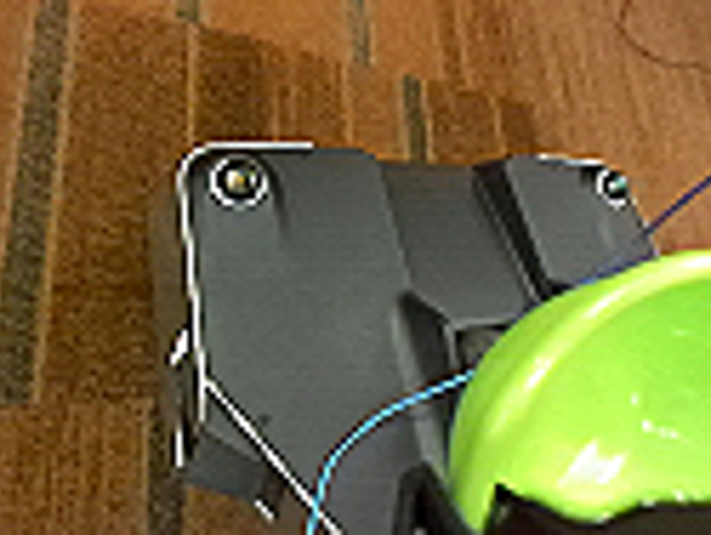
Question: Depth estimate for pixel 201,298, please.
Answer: 46.1 cm

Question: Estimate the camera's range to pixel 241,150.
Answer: 53.1 cm

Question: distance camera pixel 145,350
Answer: 70.8 cm

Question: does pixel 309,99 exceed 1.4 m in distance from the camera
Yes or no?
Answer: No

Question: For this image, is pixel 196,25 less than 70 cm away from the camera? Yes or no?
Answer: No

